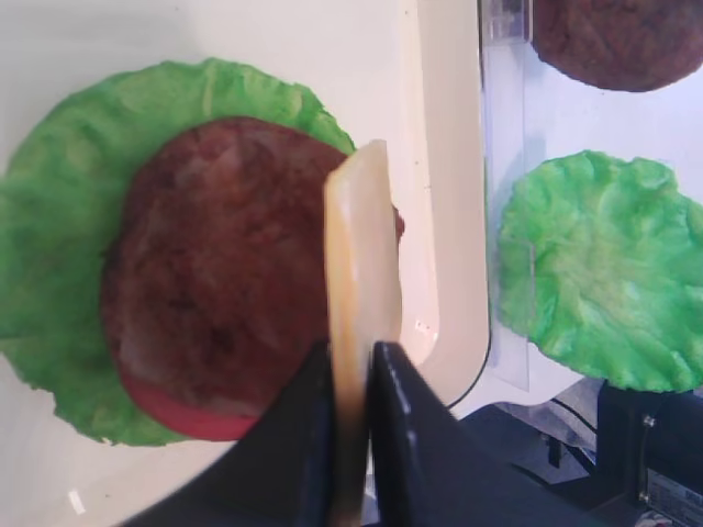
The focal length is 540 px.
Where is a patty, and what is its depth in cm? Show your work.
Position in the image: (213, 296)
Edge pixels: (205, 408), (234, 117)
Size in the image = √((234 − 205)² + (408 − 117)²) = 292 px
True size ≈ 8.3 cm
Depth = focal length × true size / size in the image = 540 × 8.3 / 292 = 15.3 cm
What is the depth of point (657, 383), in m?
0.256
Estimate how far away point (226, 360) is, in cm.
15.5
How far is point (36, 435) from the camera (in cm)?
17.1
